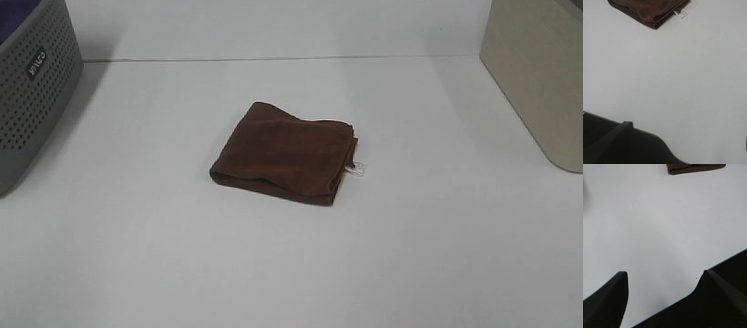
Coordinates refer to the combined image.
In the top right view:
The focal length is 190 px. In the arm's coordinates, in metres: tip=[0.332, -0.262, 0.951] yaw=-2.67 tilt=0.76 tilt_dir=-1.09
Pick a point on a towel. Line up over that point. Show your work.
Towel: pixel (649, 9)
Going straight down, the gripper lands at: (688, 154)
Error right in the picture ≈ -0.095 m
Error up in the picture ≈ 0.342 m
Picture right, in the arm's axes = (cos(yaw), sin(yaw)) = (cos(-2.67), sin(-2.67)) = (-0.891, -0.454)
Picture up, in the arm's axes = (-sin(yaw), cos(yaw)) = (0.454, -0.891)
Move = error right * picture right + error up * picture up = -0.095 * (-0.891, -0.454) + 0.342 * (0.454, -0.891) = (0.240, -0.262) m
Goal = tip + move = (0.332, -0.262) + (0.240, -0.262) = (0.572, -0.524) m
Distance to move = sqrt(0.240^2 + (-0.262)^2) = 0.355 m
Lined up to begin with (within 0.02 m)? 0.355 >= 0.02, so no
